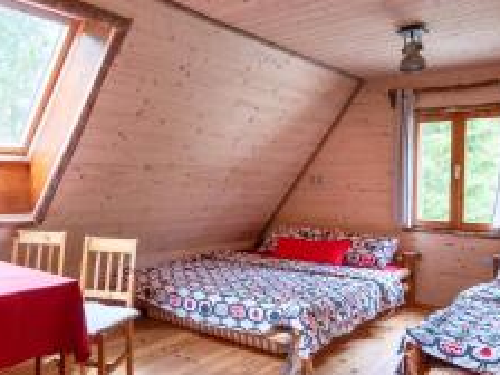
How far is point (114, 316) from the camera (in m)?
2.842
